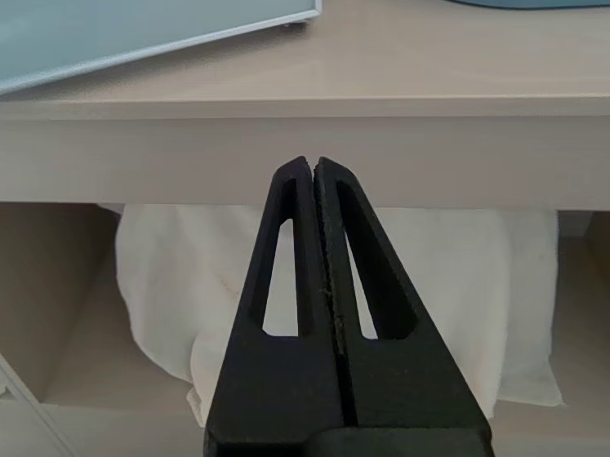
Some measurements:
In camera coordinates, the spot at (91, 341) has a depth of 0.78 meters.
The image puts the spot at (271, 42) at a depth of 0.39 meters.
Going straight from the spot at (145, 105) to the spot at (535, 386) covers 0.62 meters.
